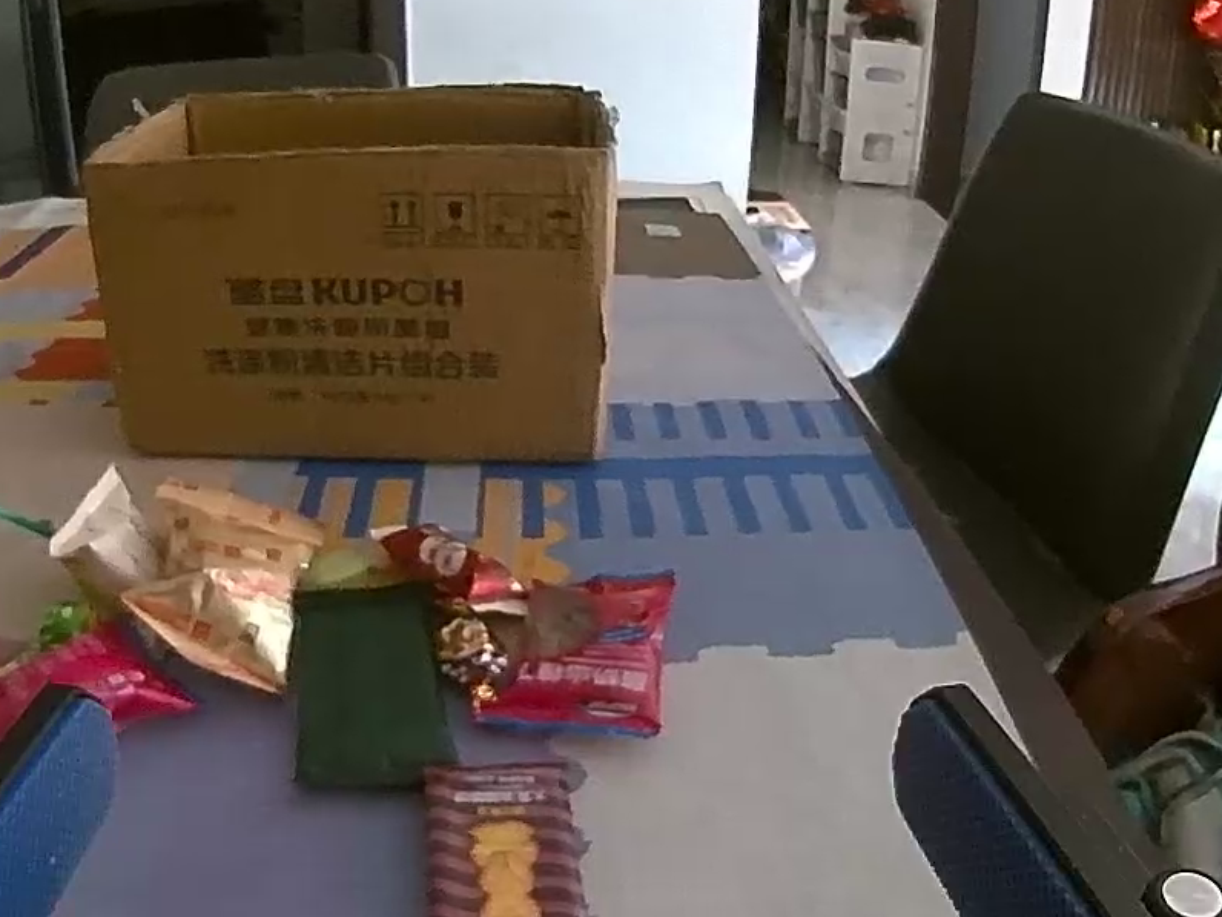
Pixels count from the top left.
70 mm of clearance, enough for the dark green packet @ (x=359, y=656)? Yep.
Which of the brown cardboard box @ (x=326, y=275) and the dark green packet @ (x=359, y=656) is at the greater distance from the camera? The brown cardboard box sits farther back.
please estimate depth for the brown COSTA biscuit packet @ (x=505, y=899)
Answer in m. Somewhere near 0.231 m.
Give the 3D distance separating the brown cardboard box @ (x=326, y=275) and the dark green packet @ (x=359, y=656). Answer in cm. I'd say 16.4 cm.
